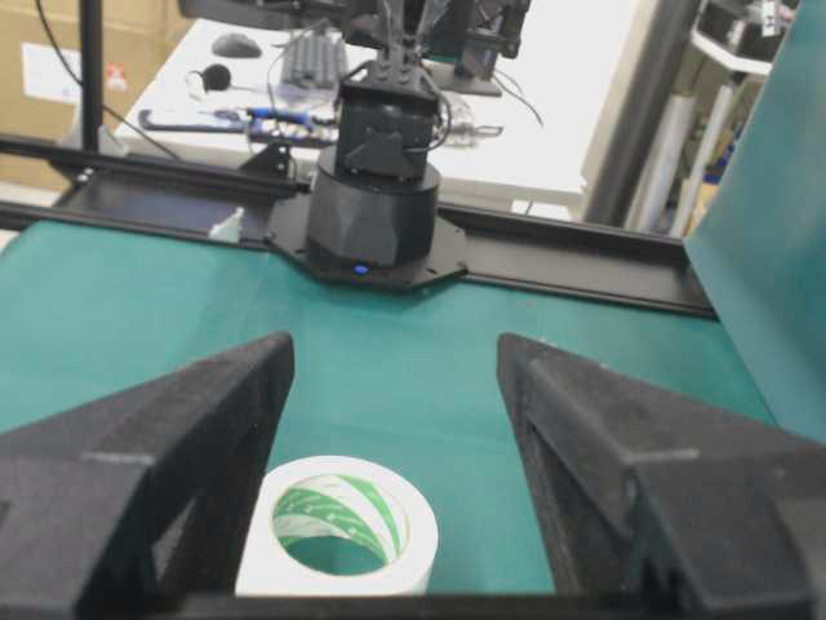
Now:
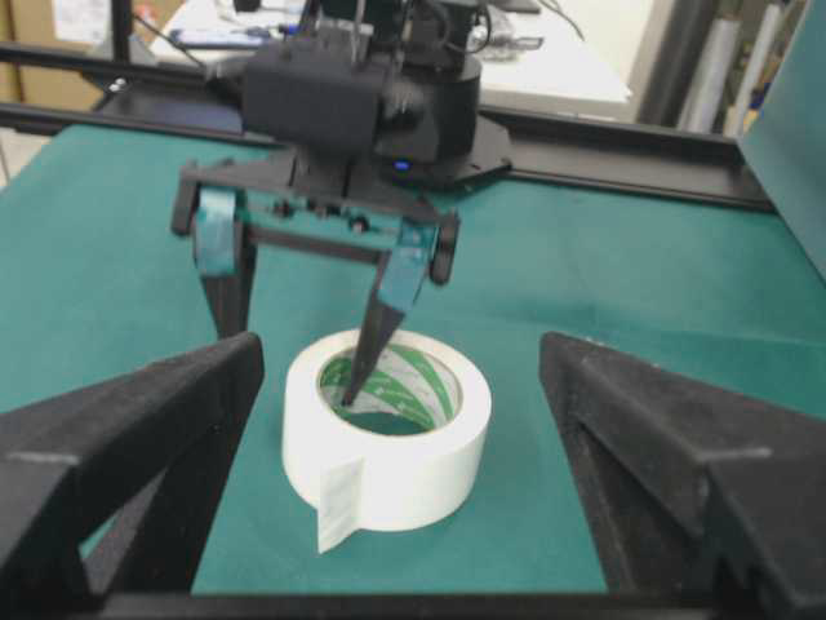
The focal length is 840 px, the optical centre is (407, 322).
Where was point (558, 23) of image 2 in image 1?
[518, 107]
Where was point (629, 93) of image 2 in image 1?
[583, 183]
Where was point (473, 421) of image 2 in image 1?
[420, 557]
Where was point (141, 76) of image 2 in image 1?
[110, 167]
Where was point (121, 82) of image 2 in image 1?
[90, 171]
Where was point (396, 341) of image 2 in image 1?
[348, 472]
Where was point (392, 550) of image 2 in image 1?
out of view
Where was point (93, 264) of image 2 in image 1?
[56, 374]
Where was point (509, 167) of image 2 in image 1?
[465, 271]
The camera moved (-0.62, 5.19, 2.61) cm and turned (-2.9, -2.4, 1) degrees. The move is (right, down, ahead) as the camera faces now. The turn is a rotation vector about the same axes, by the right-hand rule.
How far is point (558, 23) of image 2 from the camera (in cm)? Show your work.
In image 1: (518, 107)
Lens distortion: small
With the camera's turn undone = (518, 107) rotated by (2.9, 2.4, -1) degrees = (552, 57)
Shift in y = 57 - 23 = 34 px
Pixels from centre = 57 - 322 = -265 px
Depth = (focal length * move down - pixels from centre * move ahead) / shift = (840 * 5.19 - (-265) * 2.61) / 34 = (4359.6 - (-691.65)) / 34 = 5051.25 / 34 = 148.6 cm
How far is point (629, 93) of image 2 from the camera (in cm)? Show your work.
In image 1: (583, 183)
Lens distortion: small
With the camera's turn undone = (583, 183) rotated by (2.9, 2.4, -1) degrees = (619, 134)
Shift in y = 134 - 93 = 41 px
Pixels from centre = 134 - 322 = -188 px
Depth = (focal length * move down - pixels from centre * move ahead) / shift = (840 * 5.19 - (-188) * 2.61) / 41 = (4359.6 - (-490.68)) / 41 = 4850.28 / 41 = 118.3 cm
